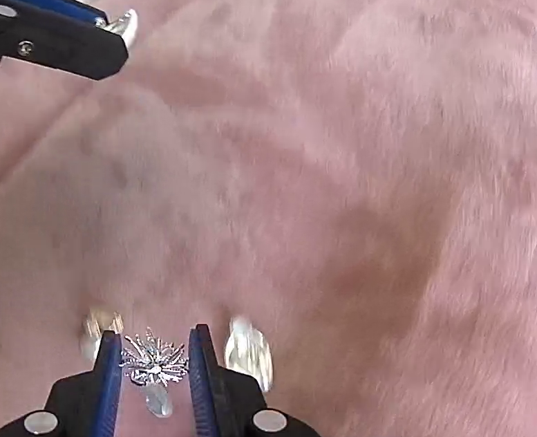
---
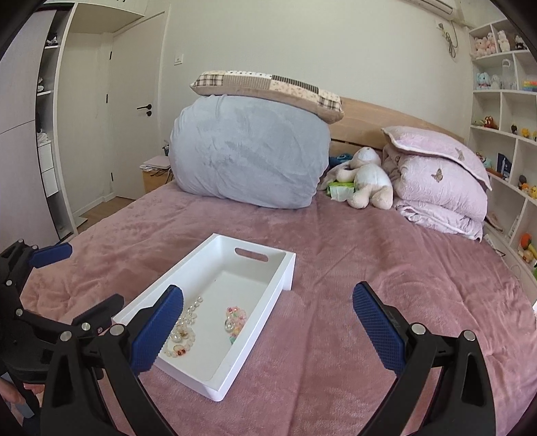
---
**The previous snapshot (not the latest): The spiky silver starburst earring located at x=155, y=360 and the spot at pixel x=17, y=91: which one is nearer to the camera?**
The spiky silver starburst earring located at x=155, y=360, by the look of it.

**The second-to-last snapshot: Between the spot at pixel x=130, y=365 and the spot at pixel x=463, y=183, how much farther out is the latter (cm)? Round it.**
Roughly 9 cm.

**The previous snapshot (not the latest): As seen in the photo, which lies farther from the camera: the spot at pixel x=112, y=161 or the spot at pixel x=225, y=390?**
My answer is the spot at pixel x=112, y=161.

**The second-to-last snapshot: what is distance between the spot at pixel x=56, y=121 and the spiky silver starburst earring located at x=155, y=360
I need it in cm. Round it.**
Somewhere around 19 cm.

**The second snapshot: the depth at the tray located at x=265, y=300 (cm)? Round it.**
Depth: 28 cm.

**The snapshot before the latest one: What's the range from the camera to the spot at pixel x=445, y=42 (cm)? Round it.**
That's 27 cm.

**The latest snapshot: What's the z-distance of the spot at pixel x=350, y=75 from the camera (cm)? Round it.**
109 cm from the camera.

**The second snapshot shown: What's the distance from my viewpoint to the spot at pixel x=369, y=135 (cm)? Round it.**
Roughly 117 cm from the viewpoint.

